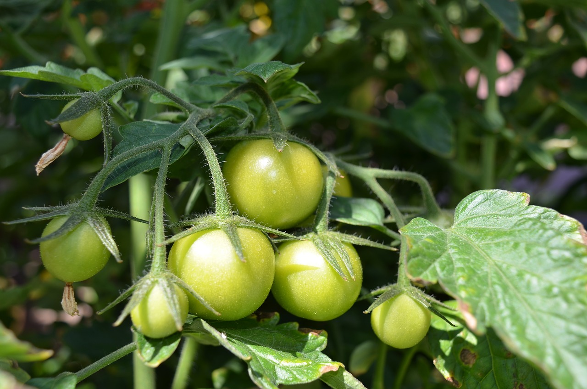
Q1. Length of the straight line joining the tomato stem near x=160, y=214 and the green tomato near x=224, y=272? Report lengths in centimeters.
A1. 2.3 centimeters

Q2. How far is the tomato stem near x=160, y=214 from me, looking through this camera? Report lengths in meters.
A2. 0.204 meters

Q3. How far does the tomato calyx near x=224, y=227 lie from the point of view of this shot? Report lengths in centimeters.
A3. 20.7 centimeters

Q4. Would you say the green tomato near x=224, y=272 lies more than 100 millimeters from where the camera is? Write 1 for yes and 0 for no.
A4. 1

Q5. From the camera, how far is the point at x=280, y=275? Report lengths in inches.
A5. 8.8 inches

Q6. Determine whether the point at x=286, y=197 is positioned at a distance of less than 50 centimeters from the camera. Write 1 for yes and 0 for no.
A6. 1

